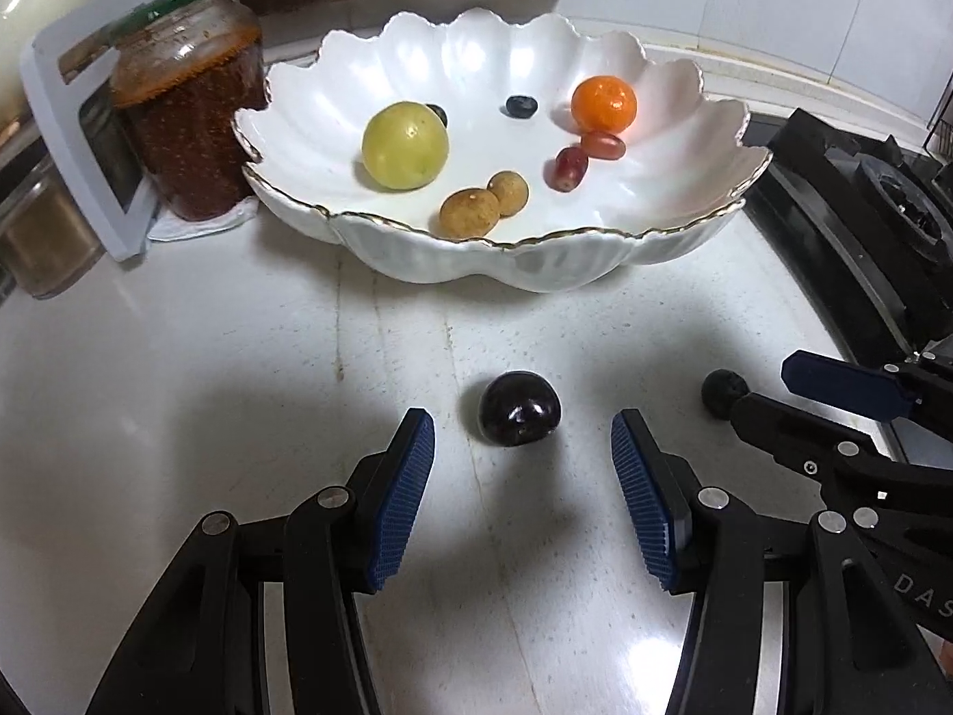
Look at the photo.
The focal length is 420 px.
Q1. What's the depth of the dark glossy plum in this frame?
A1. That's 13.8 cm.

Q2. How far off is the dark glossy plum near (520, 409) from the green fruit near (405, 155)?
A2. It comes to 13.8 cm.

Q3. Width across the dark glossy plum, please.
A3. It's about 2.8 cm across.

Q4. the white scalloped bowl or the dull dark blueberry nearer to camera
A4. The white scalloped bowl is closer.

